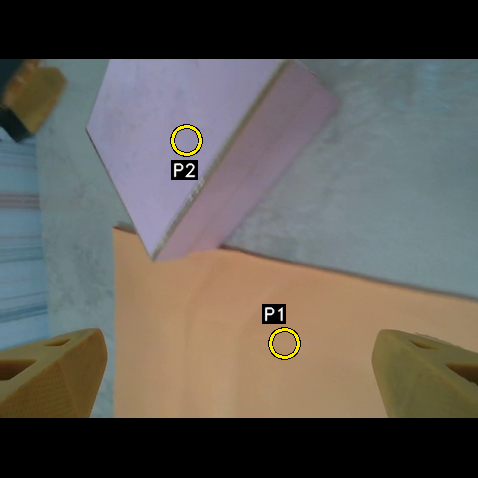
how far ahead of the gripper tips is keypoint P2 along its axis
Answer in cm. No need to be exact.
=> 11 cm
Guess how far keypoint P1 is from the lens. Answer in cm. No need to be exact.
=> 22 cm
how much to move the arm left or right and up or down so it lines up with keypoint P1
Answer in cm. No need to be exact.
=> 3 cm to the right / 10 cm down
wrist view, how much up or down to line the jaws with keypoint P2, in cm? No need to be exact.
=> 4 cm up
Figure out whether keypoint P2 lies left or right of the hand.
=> Left
